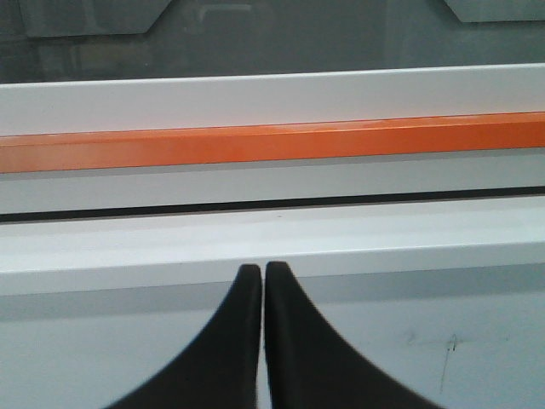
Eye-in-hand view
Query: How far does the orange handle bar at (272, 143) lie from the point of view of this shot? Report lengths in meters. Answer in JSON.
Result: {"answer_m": 0.302}
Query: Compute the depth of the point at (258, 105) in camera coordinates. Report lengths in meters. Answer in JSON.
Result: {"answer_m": 0.312}
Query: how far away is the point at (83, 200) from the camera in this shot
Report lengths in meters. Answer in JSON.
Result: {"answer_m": 0.331}
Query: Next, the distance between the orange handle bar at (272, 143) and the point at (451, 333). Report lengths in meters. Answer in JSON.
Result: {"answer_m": 0.207}
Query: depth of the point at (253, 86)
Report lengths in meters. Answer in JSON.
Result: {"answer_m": 0.307}
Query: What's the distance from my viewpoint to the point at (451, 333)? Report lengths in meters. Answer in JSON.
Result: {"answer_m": 0.333}
